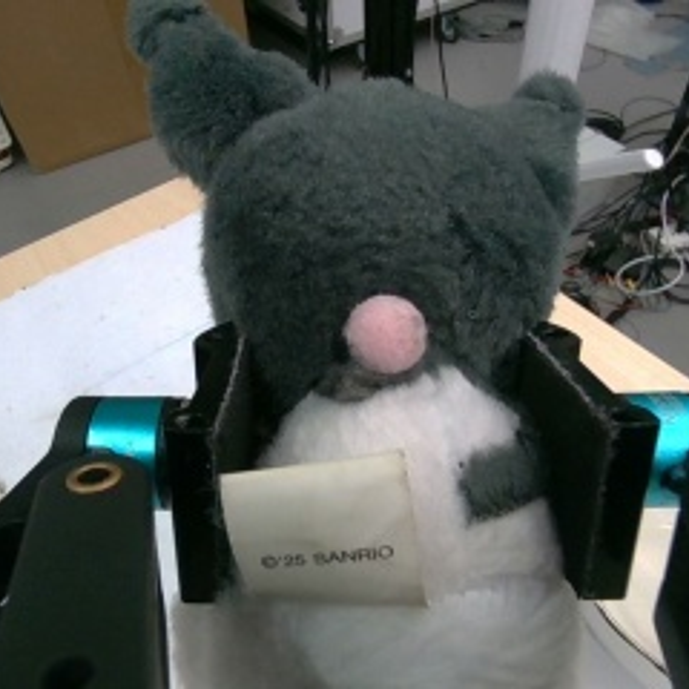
Estimate where the toy is relative to the camera in 3D, returning x, y, z in inches with axes x right, y down, z forward.
(0.4, -0.7, 3.1)

camera frame is x right, y down, z forward. where is the sewn paper label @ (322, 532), in inches?
(0.0, 0.8, 2.7)

